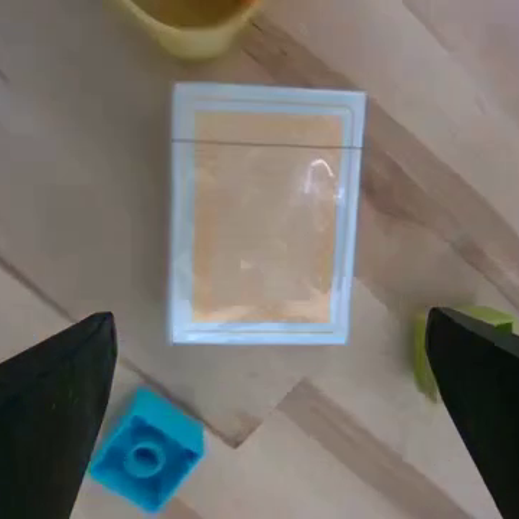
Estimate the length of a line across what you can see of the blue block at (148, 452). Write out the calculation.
Actual size ≈ 3.3 cm
Edge pixels: (114, 428), (185, 477)
Size in pixels = √((185 − 114)² + (477 − 428)²) = 86 px
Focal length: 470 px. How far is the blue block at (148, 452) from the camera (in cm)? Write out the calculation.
Distance from the camera = focal length × actual size / size in pixels = 470 × 3.3 / 86 = 18.0 cm
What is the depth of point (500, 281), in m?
0.20
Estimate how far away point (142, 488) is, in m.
0.17
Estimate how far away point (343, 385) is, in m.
0.20
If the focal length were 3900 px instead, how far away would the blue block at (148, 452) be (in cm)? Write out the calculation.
Distance from the camera = focal length × actual size / size in pixels = 3900 × 3.3 / 86 = 149.7 cm
